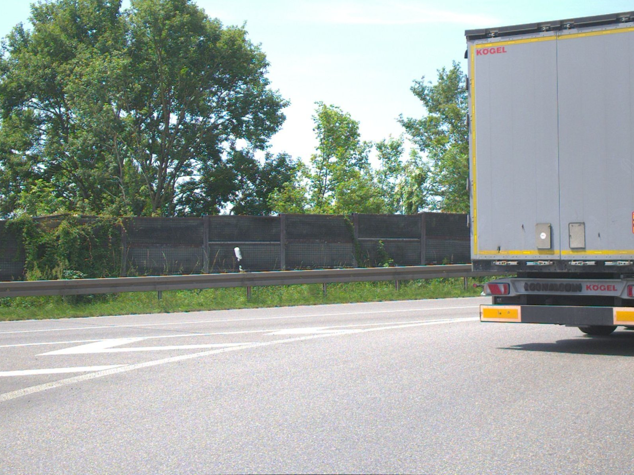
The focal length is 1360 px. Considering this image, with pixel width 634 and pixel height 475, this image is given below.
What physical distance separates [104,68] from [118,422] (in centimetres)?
2736

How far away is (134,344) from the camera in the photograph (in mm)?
18464

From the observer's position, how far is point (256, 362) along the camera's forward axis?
15.6 metres

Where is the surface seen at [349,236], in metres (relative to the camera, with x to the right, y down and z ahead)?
(0.78, -0.02, 32.57)

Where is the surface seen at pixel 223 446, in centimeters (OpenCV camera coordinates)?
(-65, 145, 946)

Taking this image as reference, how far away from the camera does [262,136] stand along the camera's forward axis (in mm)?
42024

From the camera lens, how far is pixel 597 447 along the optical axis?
9.46 m

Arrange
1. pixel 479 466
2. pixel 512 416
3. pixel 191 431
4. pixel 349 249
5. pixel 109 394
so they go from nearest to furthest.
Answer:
pixel 479 466 < pixel 191 431 < pixel 512 416 < pixel 109 394 < pixel 349 249

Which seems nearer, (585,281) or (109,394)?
(109,394)

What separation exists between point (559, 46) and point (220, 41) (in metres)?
26.3

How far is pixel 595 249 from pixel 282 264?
16554mm

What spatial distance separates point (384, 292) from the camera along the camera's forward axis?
104 feet

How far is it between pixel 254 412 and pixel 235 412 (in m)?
0.15

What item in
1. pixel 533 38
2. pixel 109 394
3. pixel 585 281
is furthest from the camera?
pixel 585 281

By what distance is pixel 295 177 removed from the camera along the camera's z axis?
42.5 meters

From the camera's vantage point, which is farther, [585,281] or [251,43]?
[251,43]

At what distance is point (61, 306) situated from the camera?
90.0 feet

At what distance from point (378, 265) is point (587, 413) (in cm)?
2173

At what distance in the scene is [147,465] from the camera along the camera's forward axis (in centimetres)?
854

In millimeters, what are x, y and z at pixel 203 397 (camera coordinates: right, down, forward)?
(-1027, 1435, 12232)

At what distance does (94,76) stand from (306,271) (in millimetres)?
10291

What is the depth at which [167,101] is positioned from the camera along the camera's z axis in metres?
42.2

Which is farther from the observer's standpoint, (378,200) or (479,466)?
(378,200)
